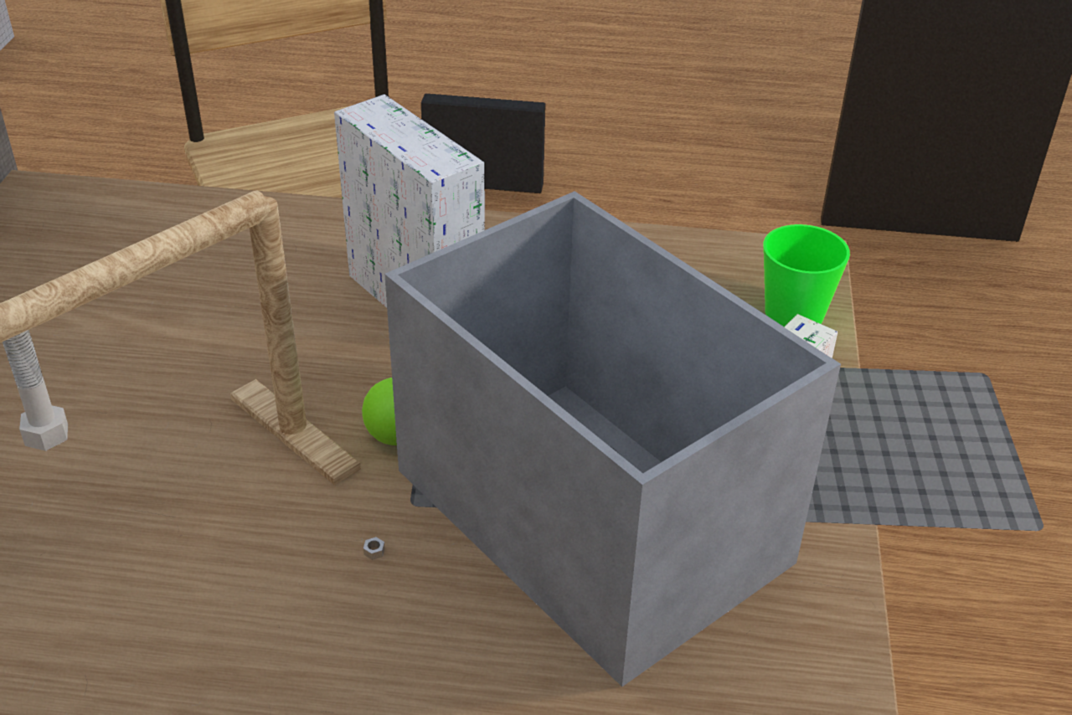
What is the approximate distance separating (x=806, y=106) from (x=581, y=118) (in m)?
0.64

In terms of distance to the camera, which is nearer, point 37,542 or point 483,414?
point 483,414

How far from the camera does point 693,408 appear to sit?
108.7cm

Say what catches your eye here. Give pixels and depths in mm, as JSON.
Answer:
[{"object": "nut", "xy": [373, 544], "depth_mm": 1078}, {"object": "bolt", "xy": [39, 413], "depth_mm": 961}]

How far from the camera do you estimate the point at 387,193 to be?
4.041 feet

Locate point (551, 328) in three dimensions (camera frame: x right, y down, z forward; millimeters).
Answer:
(14, -27, 1178)

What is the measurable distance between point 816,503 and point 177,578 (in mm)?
554

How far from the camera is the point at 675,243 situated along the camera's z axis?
1.44 meters

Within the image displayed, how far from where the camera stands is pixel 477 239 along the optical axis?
1.05 meters

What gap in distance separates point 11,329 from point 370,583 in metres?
0.35

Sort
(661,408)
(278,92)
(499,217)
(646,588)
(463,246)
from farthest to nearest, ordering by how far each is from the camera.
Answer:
(278,92)
(499,217)
(661,408)
(463,246)
(646,588)

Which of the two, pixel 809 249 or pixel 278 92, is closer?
pixel 809 249

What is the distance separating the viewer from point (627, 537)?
87.7 cm

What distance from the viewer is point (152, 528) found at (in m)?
1.09

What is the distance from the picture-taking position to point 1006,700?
2.05m

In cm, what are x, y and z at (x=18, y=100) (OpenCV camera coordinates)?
(-143.7, -71.6, 352.6)

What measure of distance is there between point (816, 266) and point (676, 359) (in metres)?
0.32

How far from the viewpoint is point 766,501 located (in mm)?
973
